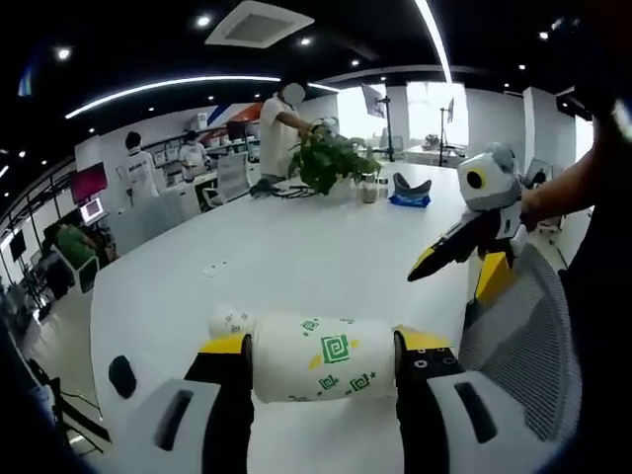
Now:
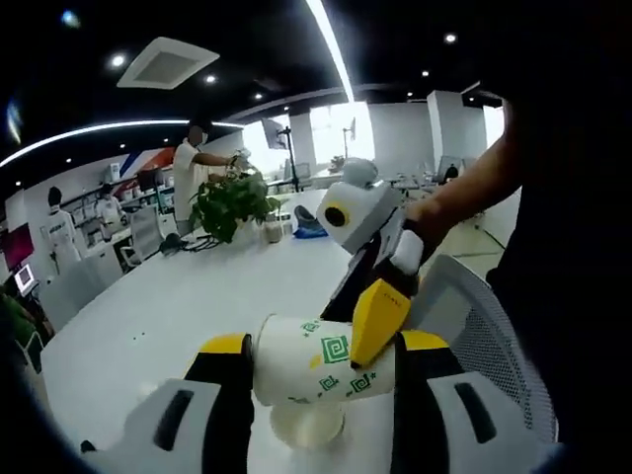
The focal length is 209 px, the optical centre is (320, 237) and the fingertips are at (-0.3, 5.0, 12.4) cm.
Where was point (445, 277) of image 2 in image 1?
[527, 264]
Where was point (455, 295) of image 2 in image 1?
[531, 282]
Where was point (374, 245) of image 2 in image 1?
[489, 217]
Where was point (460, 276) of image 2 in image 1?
[539, 265]
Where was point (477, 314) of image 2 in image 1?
[545, 302]
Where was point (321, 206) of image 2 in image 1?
[464, 169]
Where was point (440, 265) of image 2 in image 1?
[527, 253]
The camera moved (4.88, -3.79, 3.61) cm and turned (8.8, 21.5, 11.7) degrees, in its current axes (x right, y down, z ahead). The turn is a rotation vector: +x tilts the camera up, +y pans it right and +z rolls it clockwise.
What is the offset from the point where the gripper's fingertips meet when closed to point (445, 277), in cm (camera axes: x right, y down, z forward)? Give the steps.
Same point in image 1: (527, 264)
Lens distortion: too large to triangulate
Depth ≈ 27.9 cm
Right of the camera ≈ 19.5 cm
Down from the camera ≈ 6.3 cm
Offset = (right, down, depth) - fingertips = (19.5, 6.3, 27.9) - (-0.3, 5.0, 12.4) = (19.8, 1.3, 15.5) cm
Between the fingers? no
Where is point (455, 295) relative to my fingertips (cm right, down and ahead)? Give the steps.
Same point in image 1: (531, 282)
Lens distortion: too large to triangulate
Depth ≈ 25.5 cm
Right of the camera ≈ 20.1 cm
Down from the camera ≈ 8.7 cm
Offset = (right, down, depth) - fingertips = (20.1, 8.7, 25.5) - (-0.3, 5.0, 12.4) = (20.4, 3.7, 13.1) cm
Between the fingers? no
